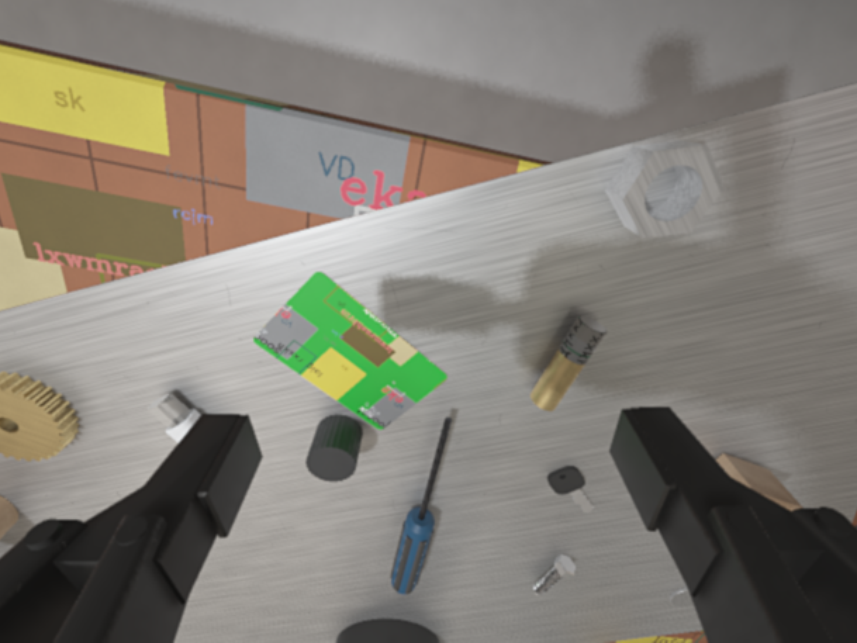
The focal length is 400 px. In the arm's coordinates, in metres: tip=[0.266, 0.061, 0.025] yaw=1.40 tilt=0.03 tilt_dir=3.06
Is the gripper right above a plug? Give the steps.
Plug: at (173, 415)
Spot straight below the gripper: (433, 276)
Error right in the image ≈ -0.136 m
Error up in the image ≈ -0.073 m
Image right, in the arm's axes = (cos(yaw), sin(yaw)) = (cos(1.40), sin(1.40)) = (0.170, 0.985)
Image up, in the arm's axes = (-sin(yaw), cos(yaw)) = (-0.985, 0.170)
Move = error right * image right + error up * image up = -0.136 * (0.170, 0.985) + (-0.073) * (-0.985, 0.170) = (0.049, -0.146) m
New position = tip + move = (0.266, 0.061) + (0.049, -0.146) = (0.315, -0.085) m
Length of the move = sqrt(0.049^2 + (-0.146)^2) = 0.154 m
Lined up (within 0.02 m)? 0.154 >= 0.02, so no
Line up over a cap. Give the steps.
Cap: at (335, 448)
Spot straight below the gripper: (433, 276)
Error right in the image ≈ -0.050 m
Error up in the image ≈ -0.084 m
Image right, in the arm's axes = (cos(yaw), sin(yaw)) = (cos(1.40), sin(1.40)) = (0.170, 0.985)
Image up, in the arm's axes = (-sin(yaw), cos(yaw)) = (-0.985, 0.170)
Move = error right * image right + error up * image up = -0.050 * (0.170, 0.985) + (-0.084) * (-0.985, 0.170) = (0.074, -0.064) m
New position = tip + move = (0.266, 0.061) + (0.074, -0.064) = (0.340, -0.003) m
Length of the move = sqrt(0.074^2 + (-0.064)^2) = 0.098 m
Lined up before moving (within 0.02 m)? 0.098 >= 0.02, so no
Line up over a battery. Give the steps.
Battery: at (567, 362)
Spot straight below the gripper: (433, 276)
Error right in the image ≈ 0.064 m
Error up in the image ≈ -0.040 m
Image right, in the arm's axes = (cos(yaw), sin(yaw)) = (cos(1.40), sin(1.40)) = (0.170, 0.985)
Image up, in the arm's axes = (-sin(yaw), cos(yaw)) = (-0.985, 0.170)
Move = error right * image right + error up * image up = 0.064 * (0.170, 0.985) + (-0.040) * (-0.985, 0.170) = (0.050, 0.056) m
New position = tip + move = (0.266, 0.061) + (0.050, 0.056) = (0.316, 0.117) m
Length of the move = sqrt(0.050^2 + 0.056^2) = 0.075 m
Lined up before moving (within 0.02 m)? 0.075 >= 0.02, so no
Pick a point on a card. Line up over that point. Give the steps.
Card: at (348, 352)
Spot straight below the gripper: (433, 276)
Error right in the image ≈ -0.043 m
Error up in the image ≈ -0.041 m
Image right, in the arm's axes = (cos(yaw), sin(yaw)) = (cos(1.40), sin(1.40)) = (0.170, 0.985)
Image up, in the arm's axes = (-sin(yaw), cos(yaw)) = (-0.985, 0.170)
Move = error right * image right + error up * image up = -0.043 * (0.170, 0.985) + (-0.041) * (-0.985, 0.170) = (0.033, -0.049) m
New position = tip + move = (0.266, 0.061) + (0.033, -0.049) = (0.299, 0.012) m
Length of the move = sqrt(0.033^2 + (-0.049)^2) = 0.059 m
Lined up before moving (within 0.02 m)? 0.059 >= 0.02, so no
